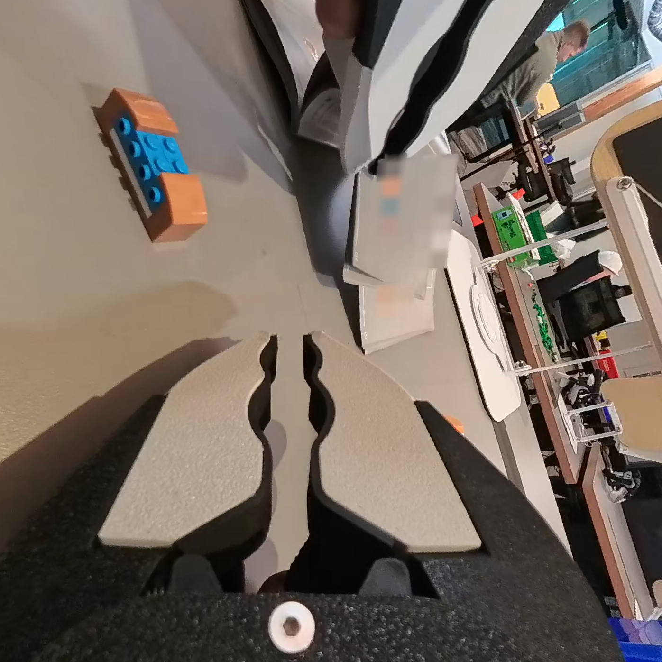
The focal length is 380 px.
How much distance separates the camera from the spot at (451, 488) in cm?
Approximately 7.5 cm

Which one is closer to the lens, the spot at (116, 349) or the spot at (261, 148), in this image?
The spot at (116, 349)

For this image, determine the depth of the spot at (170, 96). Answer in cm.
Approximately 16.9 cm

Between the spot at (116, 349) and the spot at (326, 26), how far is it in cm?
Approximately 15.0 cm

